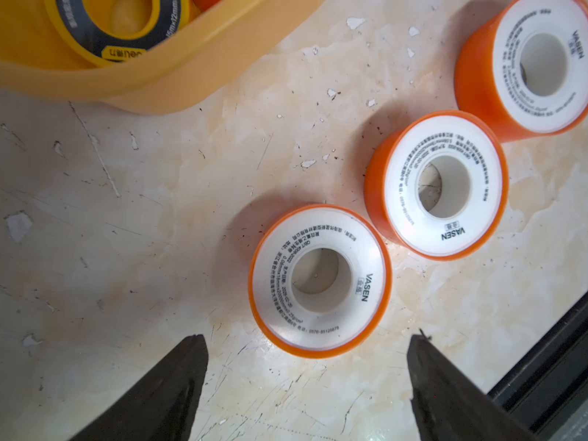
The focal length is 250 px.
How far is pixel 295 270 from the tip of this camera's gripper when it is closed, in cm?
4.7

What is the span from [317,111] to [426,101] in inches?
2.56

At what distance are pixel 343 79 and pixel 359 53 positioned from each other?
1.6 cm

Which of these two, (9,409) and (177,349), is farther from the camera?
(9,409)

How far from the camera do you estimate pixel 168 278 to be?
0.133 metres

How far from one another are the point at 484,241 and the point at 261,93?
0.449ft

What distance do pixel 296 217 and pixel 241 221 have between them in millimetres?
35

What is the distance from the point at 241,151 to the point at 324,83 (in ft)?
0.184

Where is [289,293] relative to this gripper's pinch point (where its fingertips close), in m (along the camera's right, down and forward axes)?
(-0.005, -0.015, 0.020)

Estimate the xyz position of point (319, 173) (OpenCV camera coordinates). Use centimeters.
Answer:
(1.4, -2.5, 13.6)

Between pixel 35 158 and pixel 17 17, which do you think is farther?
pixel 35 158

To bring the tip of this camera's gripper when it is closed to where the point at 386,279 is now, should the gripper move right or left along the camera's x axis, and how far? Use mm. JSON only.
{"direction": "right", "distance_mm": 43}

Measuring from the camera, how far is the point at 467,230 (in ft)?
0.412

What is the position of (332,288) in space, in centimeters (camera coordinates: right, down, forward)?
(2.1, 3.5, 13.8)

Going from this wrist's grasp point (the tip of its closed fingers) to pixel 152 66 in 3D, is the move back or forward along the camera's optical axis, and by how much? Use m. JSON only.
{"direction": "back", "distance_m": 0.034}

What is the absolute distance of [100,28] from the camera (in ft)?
0.324

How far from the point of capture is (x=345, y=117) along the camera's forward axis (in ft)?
0.440

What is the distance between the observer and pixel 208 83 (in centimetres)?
10.6

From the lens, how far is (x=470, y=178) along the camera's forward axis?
123mm

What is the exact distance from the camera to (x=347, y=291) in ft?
0.401

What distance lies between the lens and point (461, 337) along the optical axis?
0.521 feet

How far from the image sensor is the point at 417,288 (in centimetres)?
15.1

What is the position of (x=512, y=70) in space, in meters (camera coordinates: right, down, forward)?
(0.112, -0.072, 0.120)

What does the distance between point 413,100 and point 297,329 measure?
0.133 m
